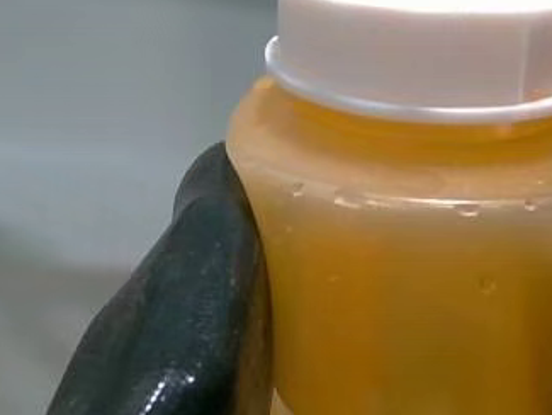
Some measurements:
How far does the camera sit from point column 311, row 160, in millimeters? Its depth is about 65 millimeters.
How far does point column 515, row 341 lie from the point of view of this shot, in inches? About 2.6 inches.
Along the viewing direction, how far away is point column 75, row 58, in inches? About 12.4 inches from the camera.
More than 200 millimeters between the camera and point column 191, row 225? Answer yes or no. No.
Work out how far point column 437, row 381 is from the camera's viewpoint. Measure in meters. Point column 437, row 381 sits about 0.070 meters away.
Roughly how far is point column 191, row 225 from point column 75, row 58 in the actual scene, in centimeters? roughly 26.8 centimeters
